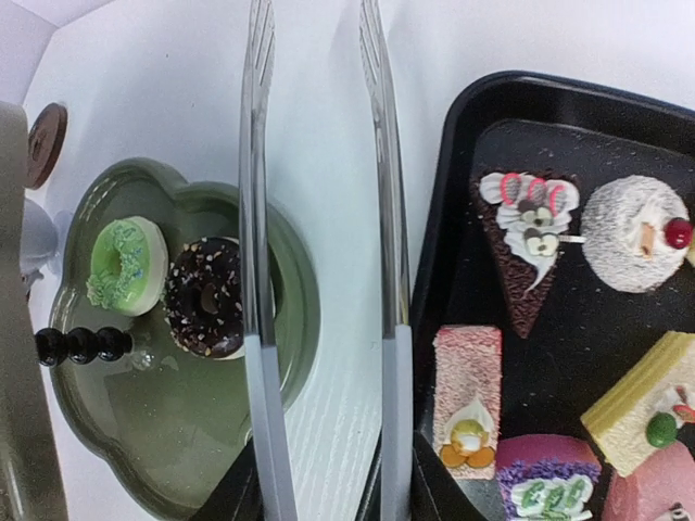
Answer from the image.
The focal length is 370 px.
closer to camera (pixel (272, 113) vs pixel (605, 182)): pixel (605, 182)
pixel (186, 107) to pixel (446, 449) dist (mm): 281
farther one between pixel (78, 228) and pixel (317, 94): pixel (78, 228)
pixel (186, 107) camera distance (mm): 256
pixel (350, 252)/pixel (446, 449) farther from lens: pixel (350, 252)
